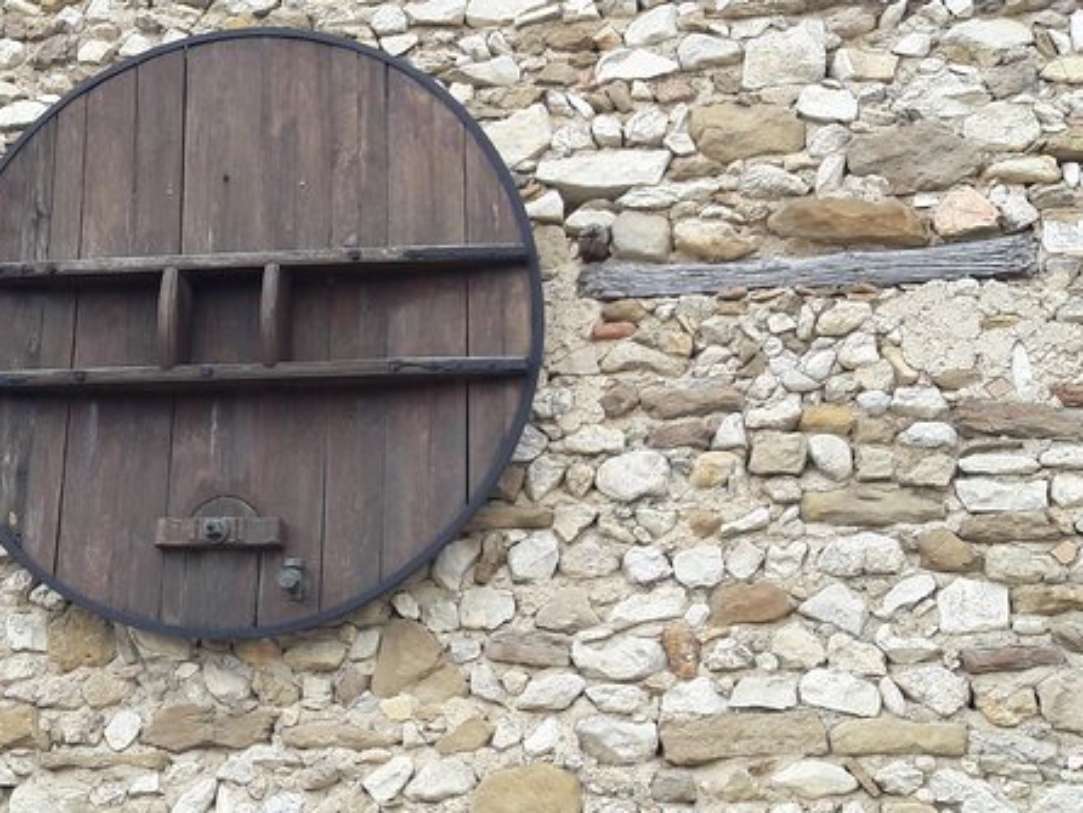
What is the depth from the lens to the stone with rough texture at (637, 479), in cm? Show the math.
Opposite edges: (595, 486), (669, 466)
Physical size parallel to the image plane ≈ 16.0 cm
Size in the image = √((669 - 595)² + (486 - 466)²) = 77 px
Focal length ≈ 1690 px
Depth = focal length × physical size / size in the image = 1690 × 16.0 / 77 = 351.2 cm
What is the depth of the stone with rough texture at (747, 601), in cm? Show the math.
Opposite edges: (709, 605), (795, 601)
Physical size parallel to the image plane ≈ 17.2 cm
Size in the image = √((795 - 709)² + (605 - 601)²) = 86 px
Depth = focal length × physical size / size in the image = 1690 × 17.2 / 86 = 338.0 cm
